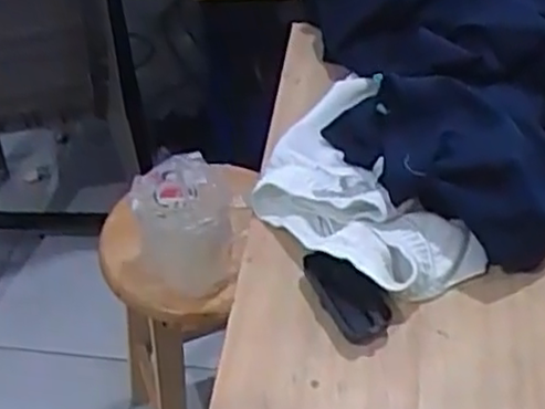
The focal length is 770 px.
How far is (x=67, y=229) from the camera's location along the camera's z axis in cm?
202.3

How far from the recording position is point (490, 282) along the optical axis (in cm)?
79.2

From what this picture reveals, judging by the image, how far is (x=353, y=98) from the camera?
943 millimetres

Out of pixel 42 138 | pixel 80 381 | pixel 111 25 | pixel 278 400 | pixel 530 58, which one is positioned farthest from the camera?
pixel 42 138

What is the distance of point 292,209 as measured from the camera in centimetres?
86.3

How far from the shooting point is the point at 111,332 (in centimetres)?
177.7

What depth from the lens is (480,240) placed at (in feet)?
2.57

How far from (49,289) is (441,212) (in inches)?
52.25

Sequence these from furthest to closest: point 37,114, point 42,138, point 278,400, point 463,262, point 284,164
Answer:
point 42,138, point 37,114, point 284,164, point 463,262, point 278,400

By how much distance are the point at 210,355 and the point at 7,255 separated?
2.447 feet

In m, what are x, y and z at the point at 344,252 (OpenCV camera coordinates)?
(0.072, 0.048, 0.772)

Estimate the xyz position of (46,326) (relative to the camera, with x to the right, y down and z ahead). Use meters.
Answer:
(-0.535, 0.290, 1.831)

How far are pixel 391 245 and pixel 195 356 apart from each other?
3.283 ft

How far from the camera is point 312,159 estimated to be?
33.61 inches

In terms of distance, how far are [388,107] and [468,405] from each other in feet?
1.22

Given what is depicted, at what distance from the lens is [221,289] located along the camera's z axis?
1064mm

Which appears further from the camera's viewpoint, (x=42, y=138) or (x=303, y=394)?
(x=42, y=138)

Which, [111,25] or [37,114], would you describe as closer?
[111,25]

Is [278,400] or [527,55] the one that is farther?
[527,55]

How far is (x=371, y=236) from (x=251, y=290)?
0.14 metres

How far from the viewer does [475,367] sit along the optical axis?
27.95 inches

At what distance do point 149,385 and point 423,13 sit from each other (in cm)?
94.6

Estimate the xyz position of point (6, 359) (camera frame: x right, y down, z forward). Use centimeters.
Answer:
(-62.2, 36.2, 180.3)
